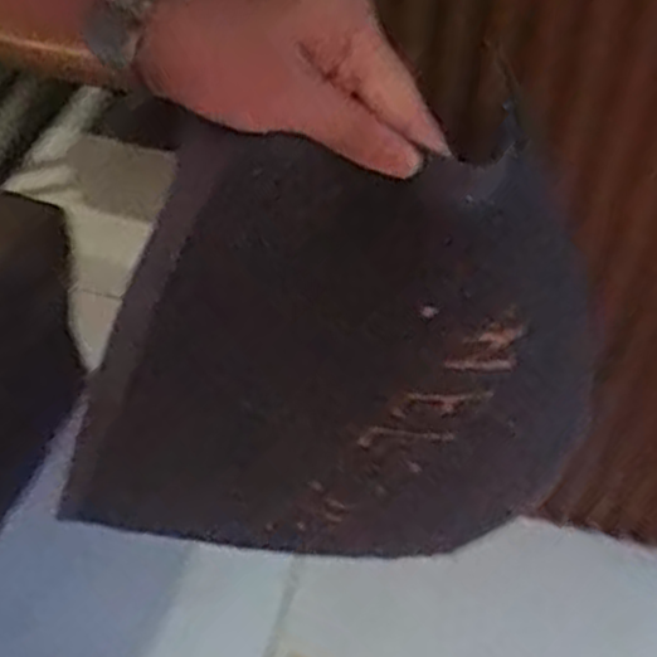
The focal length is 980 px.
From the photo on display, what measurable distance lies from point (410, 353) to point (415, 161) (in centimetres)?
12.7

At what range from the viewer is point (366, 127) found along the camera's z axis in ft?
1.230

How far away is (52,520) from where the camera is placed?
1270mm

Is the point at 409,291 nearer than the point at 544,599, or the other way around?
the point at 409,291

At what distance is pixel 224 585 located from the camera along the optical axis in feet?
4.137

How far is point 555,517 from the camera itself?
134.5 centimetres

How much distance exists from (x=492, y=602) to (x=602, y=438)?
25.2 cm

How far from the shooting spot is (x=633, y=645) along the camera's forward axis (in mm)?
1226

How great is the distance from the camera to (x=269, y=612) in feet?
4.048

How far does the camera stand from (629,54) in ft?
2.875

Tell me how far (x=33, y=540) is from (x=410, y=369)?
908 millimetres

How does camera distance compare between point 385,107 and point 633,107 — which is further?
point 633,107

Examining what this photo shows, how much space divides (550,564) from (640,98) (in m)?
0.665

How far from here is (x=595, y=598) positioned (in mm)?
1261

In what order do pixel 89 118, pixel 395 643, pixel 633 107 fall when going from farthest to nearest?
pixel 89 118, pixel 395 643, pixel 633 107

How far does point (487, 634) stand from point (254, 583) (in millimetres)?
299

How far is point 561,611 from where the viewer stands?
1252 mm

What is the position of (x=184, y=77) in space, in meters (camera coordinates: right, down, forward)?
(-0.052, -0.091, 0.353)

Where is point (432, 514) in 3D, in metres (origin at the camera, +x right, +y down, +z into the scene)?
(0.083, 0.148, 0.787)

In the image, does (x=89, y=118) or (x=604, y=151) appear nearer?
(x=604, y=151)

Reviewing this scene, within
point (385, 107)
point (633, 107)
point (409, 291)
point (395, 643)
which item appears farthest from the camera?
point (395, 643)

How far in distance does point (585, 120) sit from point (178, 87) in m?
0.655

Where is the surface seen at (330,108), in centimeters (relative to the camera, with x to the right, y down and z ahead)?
(0.1, -8.3, 36.8)
